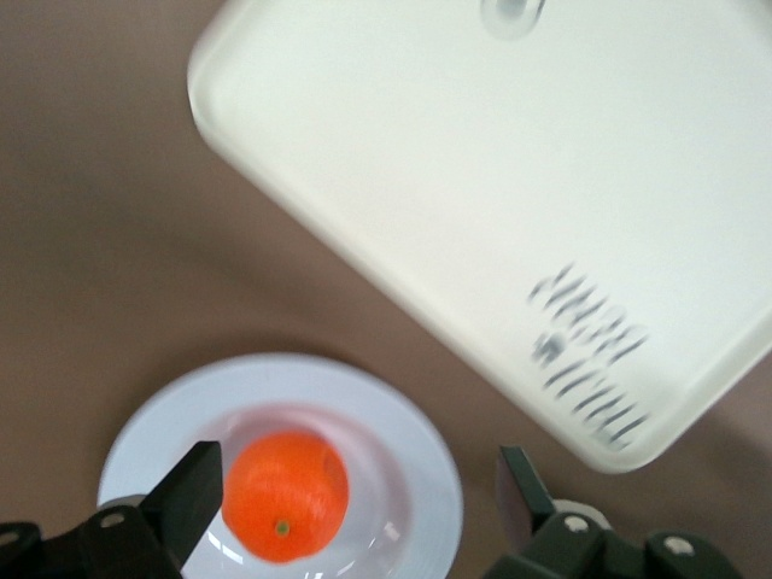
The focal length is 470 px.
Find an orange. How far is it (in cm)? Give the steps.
Position in the image: (287, 496)
Opposite edges: (235, 534), (339, 456)
Apparent span = √((339 - 235)² + (534 - 456)²) = 130 px
Physical span ≈ 6.9 cm
Distance = focal length × physical span / apparent span = 470 × 6.9 / 130 = 24.9 cm
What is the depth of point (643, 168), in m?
0.278
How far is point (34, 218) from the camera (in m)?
0.265
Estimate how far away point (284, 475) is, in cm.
24.6
